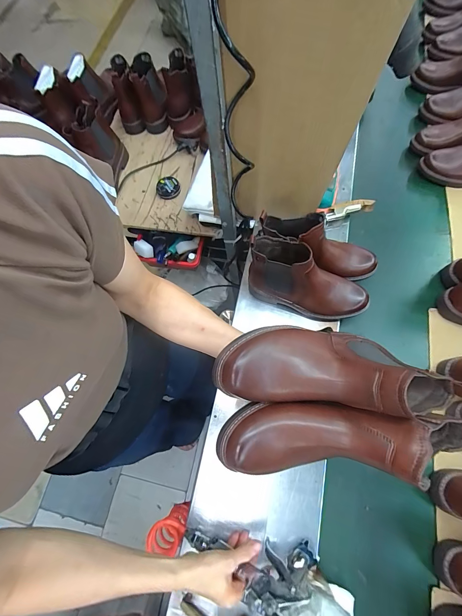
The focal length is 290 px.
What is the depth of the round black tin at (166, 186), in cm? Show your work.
Edges: (155, 188), (180, 188)
Physical span: about 7.5 cm
Apparent span = 180 - 155 = 25 px
Depth = focal length * physical span / apparent span = 290 * 7.5 / 25 = 87.0 cm
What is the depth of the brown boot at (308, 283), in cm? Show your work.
Edges: (251, 260), (368, 303)
Physical span: about 25.4 cm
Apparent span = sqrt((368 - 251)^2 + (303 - 260)^2) = 125 px
Depth = focal length * physical span / apparent span = 290 * 25.4 / 125 = 58.9 cm
